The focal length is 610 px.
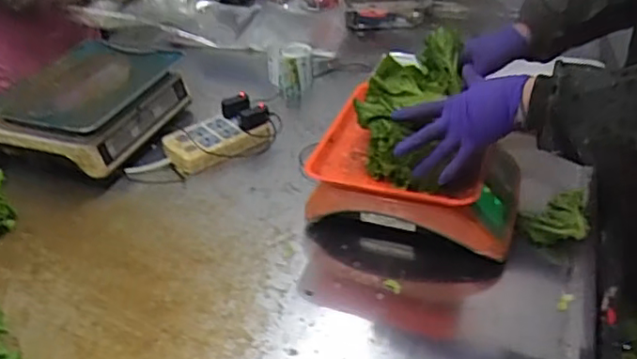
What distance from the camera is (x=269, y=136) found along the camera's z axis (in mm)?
1108

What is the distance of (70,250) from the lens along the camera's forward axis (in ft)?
2.888

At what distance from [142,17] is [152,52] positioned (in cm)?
17.7

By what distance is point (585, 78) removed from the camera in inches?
26.73

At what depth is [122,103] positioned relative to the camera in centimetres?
102.2

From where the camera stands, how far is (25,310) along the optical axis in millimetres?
784

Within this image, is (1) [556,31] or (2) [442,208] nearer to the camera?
(2) [442,208]

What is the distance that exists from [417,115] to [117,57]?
681 mm

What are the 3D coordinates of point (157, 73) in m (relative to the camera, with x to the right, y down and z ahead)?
(-0.310, -0.203, 1.164)

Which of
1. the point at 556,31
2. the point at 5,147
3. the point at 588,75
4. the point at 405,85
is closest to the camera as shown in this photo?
the point at 588,75

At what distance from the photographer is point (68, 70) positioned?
45.30 inches

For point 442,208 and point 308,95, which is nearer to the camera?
point 442,208

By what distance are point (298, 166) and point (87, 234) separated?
0.356 metres

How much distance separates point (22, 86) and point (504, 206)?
0.835 meters

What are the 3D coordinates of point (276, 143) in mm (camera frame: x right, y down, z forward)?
(-77, -66, 1113)

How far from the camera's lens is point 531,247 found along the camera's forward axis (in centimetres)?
87.7

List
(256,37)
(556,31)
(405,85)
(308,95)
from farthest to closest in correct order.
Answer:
(256,37) > (308,95) > (556,31) > (405,85)

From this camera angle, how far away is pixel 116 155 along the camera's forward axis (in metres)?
1.008

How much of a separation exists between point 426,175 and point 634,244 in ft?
1.115

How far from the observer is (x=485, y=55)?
0.913 metres

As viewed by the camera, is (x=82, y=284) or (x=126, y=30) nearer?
(x=82, y=284)

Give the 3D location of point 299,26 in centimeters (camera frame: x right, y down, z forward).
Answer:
(-5.2, -40.9, 164.0)

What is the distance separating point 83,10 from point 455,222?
37.25 inches
